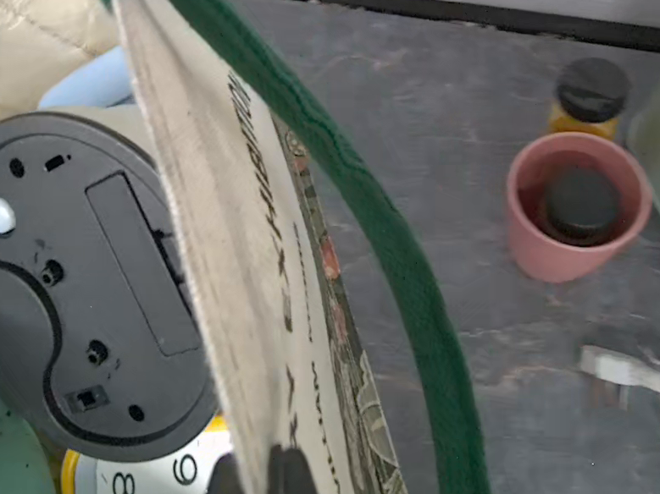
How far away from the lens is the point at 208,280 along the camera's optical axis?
8.9 cm

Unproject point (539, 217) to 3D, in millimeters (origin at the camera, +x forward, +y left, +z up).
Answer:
(414, -140, 22)

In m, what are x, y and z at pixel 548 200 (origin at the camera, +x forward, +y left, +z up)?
(0.382, -0.136, 0.031)

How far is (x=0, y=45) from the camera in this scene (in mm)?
191

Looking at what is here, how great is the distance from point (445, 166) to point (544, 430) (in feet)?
0.666

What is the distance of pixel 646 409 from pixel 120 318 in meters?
0.390

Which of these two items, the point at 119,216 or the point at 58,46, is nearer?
the point at 119,216

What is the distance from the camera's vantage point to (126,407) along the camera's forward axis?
0.184 m

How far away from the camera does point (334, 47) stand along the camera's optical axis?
57.2 cm

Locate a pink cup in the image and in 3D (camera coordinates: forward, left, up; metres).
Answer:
(561,266), at (0.409, -0.150, -0.008)

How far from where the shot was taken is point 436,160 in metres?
0.519

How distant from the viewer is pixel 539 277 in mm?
457

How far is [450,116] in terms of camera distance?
53.0 centimetres

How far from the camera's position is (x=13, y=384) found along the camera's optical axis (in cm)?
19.2

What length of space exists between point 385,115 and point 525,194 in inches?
6.87

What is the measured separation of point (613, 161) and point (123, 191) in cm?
33.1

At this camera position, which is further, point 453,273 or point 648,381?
point 453,273

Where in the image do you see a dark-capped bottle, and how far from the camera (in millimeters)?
(579, 205), 376 millimeters

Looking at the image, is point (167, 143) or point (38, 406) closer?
point (167, 143)
